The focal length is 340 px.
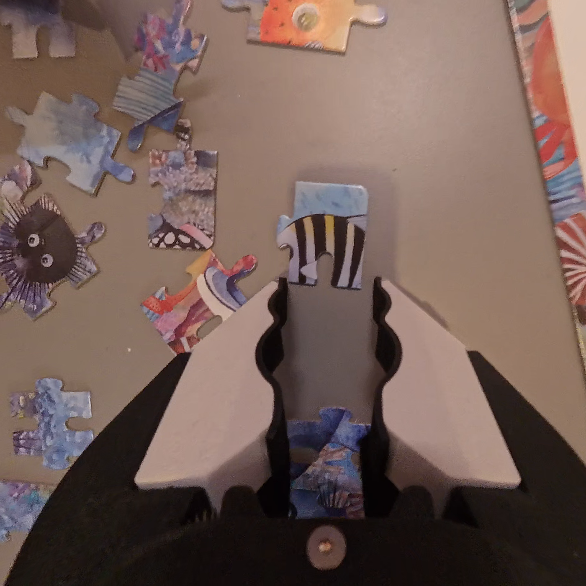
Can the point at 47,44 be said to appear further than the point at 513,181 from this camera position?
Yes

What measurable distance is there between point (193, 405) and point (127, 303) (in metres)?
0.12

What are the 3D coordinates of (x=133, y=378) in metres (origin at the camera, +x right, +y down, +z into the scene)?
(-0.080, 0.044, 0.180)

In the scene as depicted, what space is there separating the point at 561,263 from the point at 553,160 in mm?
44

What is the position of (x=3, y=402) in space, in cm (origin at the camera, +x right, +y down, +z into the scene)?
(-15.3, 6.0, 19.7)

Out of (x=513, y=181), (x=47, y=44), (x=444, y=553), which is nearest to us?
(x=444, y=553)

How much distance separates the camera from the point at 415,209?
148 mm

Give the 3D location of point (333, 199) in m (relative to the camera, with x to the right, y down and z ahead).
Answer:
(0.020, -0.043, 0.157)

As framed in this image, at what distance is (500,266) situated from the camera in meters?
0.14

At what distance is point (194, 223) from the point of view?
17.0cm

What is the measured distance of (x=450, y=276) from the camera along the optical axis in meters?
0.14

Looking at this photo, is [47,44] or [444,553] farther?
[47,44]

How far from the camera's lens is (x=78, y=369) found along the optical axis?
187 mm

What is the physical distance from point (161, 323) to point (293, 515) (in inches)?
4.53

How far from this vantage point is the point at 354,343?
0.15 m

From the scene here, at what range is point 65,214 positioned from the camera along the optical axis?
0.623 ft

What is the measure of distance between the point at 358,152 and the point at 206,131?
0.07 m

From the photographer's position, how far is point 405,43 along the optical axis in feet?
0.49

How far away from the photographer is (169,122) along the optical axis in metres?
0.18

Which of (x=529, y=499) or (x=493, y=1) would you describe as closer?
(x=529, y=499)

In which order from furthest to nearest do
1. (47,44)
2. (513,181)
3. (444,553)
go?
(47,44) → (513,181) → (444,553)

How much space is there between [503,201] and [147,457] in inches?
6.19

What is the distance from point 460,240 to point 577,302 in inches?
2.21
